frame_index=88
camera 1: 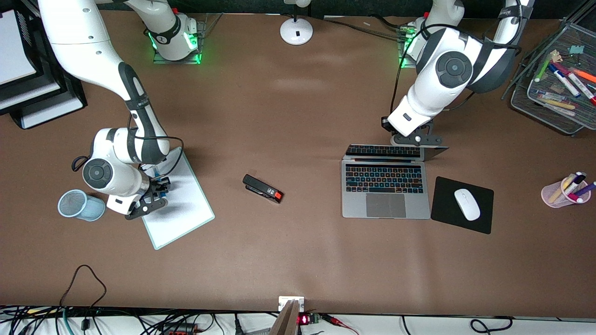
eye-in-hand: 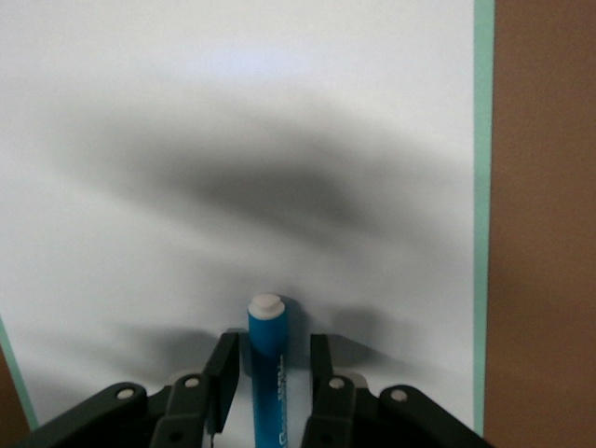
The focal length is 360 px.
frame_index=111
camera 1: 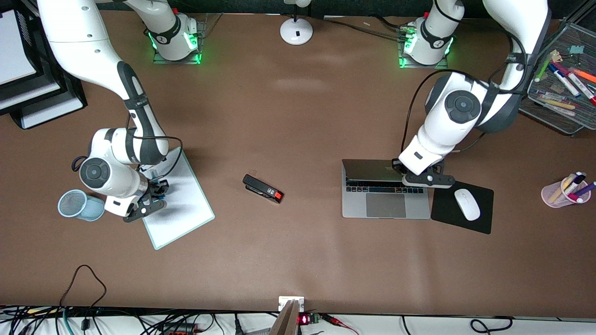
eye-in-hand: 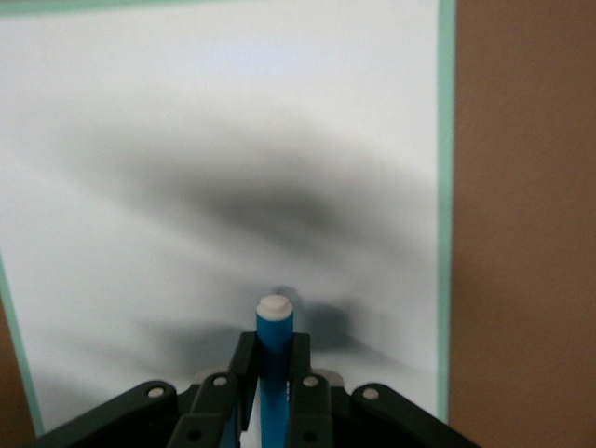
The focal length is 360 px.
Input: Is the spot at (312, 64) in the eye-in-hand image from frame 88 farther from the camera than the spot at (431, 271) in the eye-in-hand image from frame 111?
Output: No
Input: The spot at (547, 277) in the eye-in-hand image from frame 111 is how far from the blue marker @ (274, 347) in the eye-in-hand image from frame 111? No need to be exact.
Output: Approximately 6 inches
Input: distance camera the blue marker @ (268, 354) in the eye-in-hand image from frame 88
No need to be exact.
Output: Approximately 6 inches
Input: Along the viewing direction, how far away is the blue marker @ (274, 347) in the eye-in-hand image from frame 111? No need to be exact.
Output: Approximately 6 inches
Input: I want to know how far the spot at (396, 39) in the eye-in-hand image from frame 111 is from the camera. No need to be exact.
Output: Approximately 6 inches
